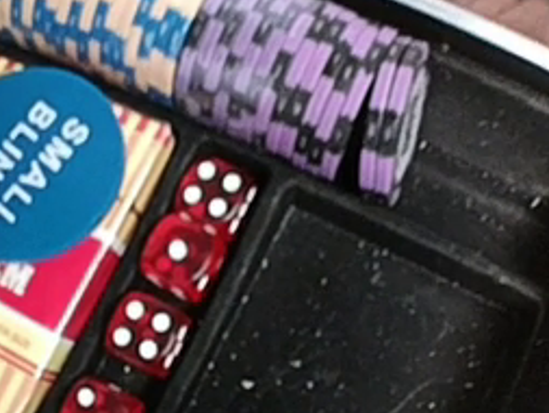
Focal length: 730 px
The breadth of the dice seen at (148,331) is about 0.02 metres.
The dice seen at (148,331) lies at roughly 0.17 metres from the camera.
